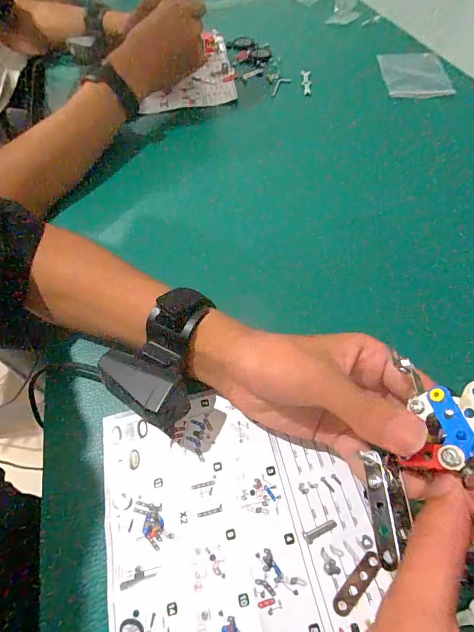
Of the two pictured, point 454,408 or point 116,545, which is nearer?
point 454,408

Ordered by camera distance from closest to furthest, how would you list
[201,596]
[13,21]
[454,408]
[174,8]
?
[454,408] < [201,596] < [174,8] < [13,21]

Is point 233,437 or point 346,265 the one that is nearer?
point 233,437

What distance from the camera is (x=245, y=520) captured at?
23.3 cm

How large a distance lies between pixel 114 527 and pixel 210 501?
6.4cm

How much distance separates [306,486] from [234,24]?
35.18 inches

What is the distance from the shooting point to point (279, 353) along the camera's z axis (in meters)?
0.222

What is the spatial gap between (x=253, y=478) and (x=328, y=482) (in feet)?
0.164

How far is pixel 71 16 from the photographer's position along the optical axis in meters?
0.605

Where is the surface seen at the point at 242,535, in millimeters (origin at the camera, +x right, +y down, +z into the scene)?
(4, 137, 228)

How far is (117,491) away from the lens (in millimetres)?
247

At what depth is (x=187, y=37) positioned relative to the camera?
503mm

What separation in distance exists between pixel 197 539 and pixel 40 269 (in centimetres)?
23.1

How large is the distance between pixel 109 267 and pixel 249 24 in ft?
2.468

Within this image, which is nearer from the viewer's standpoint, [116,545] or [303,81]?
[116,545]

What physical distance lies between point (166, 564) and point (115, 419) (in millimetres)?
103

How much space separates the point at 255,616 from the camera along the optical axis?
206 millimetres

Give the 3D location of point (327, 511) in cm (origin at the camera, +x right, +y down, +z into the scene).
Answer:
(5.8, 12.5, 23.3)

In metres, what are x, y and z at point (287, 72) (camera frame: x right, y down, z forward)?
(0.078, -0.381, 0.572)

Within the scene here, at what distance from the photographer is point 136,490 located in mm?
246

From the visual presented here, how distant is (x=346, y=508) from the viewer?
0.233 meters

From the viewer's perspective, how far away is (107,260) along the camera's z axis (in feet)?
1.001

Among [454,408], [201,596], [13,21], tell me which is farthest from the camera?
[13,21]
